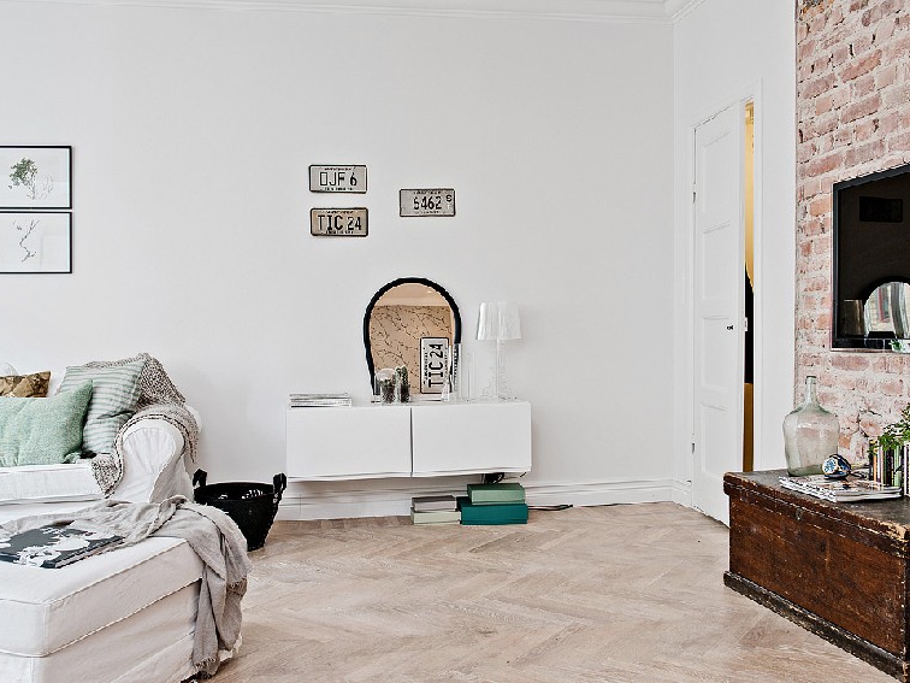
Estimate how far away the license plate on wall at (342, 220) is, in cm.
480.1
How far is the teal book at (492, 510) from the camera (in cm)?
457.8
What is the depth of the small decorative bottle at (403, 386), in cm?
468.0
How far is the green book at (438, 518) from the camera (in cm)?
461.3
